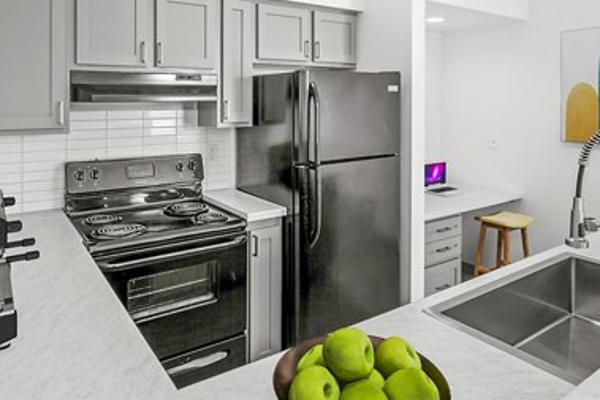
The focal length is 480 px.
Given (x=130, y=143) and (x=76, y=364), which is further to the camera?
(x=130, y=143)

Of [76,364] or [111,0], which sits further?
[111,0]

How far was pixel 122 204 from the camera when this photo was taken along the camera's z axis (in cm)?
265

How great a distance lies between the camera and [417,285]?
10.0ft

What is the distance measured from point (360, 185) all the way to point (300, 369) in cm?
198

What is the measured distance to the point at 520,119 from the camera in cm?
379

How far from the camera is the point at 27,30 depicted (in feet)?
6.77

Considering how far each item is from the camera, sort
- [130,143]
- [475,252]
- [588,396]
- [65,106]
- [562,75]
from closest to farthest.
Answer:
[588,396] < [65,106] < [130,143] < [562,75] < [475,252]

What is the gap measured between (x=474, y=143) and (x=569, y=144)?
77 centimetres

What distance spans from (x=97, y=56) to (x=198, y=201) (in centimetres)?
99

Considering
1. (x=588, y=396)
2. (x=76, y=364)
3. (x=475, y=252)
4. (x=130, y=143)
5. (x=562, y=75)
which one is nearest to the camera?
(x=588, y=396)

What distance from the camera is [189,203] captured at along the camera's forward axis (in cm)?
274

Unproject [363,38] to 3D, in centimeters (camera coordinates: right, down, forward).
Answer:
(42, -109, 313)

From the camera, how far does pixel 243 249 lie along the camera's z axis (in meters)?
2.43

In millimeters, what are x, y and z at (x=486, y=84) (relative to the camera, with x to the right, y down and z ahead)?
(1559, -975, 3967)

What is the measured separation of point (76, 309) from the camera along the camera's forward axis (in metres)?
1.30

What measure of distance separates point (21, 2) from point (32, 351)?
5.56 ft

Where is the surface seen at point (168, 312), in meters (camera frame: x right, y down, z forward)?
(-0.61, 0.51, 2.22)

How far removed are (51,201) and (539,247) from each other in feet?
11.3

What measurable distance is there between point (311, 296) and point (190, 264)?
28.0 inches

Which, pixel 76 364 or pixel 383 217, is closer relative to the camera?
pixel 76 364

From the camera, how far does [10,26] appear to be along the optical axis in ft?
6.64

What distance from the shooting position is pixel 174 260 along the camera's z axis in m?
2.21
